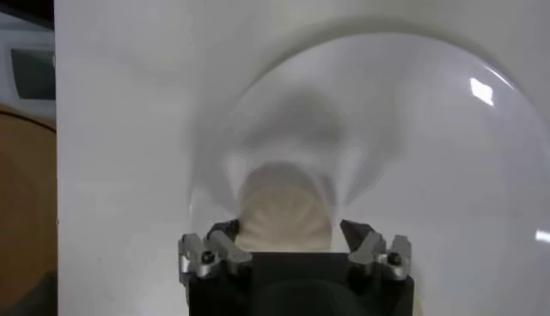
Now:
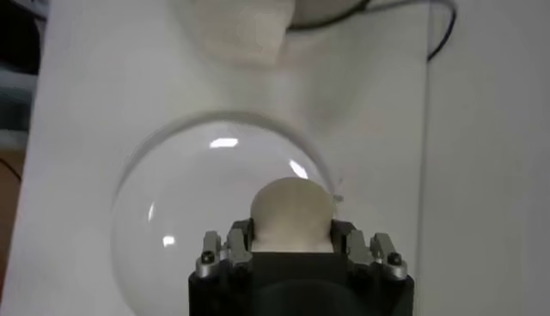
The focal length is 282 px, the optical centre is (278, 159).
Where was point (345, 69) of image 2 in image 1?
out of view
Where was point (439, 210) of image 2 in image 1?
out of view
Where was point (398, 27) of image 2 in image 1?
out of view
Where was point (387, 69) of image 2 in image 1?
out of view
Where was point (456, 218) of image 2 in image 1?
out of view
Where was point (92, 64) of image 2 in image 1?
out of view
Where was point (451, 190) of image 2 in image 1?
out of view
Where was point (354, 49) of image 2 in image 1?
out of view
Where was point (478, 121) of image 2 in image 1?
out of view
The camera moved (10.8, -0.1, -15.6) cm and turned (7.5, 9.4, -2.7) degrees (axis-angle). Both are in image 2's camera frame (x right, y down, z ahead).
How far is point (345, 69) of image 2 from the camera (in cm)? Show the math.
In image 1: out of view, so can't triangulate
Depth ≈ 45.2 cm
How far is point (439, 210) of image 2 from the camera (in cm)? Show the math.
In image 1: out of view, so can't triangulate
Depth ≈ 47.7 cm
